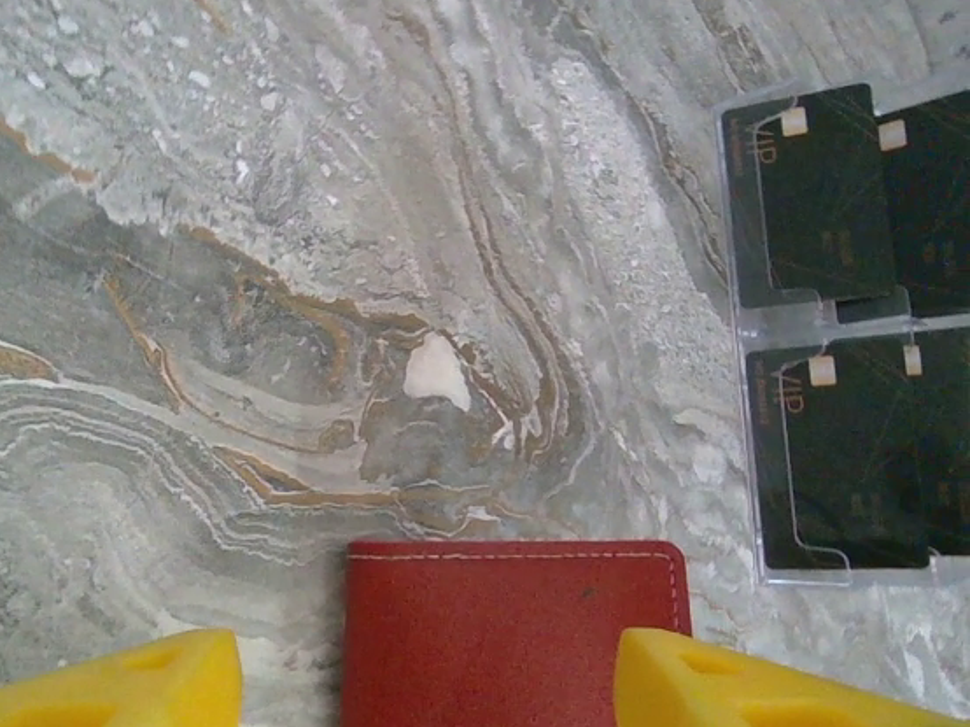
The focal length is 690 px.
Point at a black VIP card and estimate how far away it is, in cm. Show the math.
Position in the image: (925, 137)
Opposite edges: (924, 104), (924, 316)
Size in the image = 316 - 104 = 212 px
Actual size ≈ 8.6 cm
Depth = focal length * actual size / size in the image = 690 * 8.6 / 212 = 28.0 cm
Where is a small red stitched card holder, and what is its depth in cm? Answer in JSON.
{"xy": [477, 722], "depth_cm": 13.6}
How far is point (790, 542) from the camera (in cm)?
26.0
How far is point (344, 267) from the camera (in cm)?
15.6
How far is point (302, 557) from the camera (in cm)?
14.1
